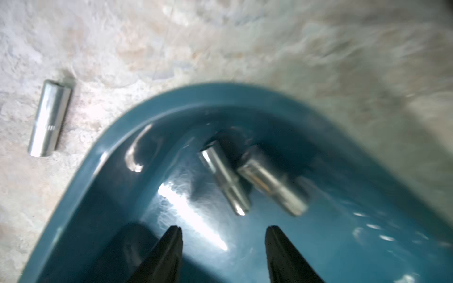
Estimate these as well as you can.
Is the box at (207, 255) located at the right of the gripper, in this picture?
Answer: nope
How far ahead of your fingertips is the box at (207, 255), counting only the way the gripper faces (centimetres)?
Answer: The approach depth from the fingertips to the box at (207, 255) is about 1.4cm.
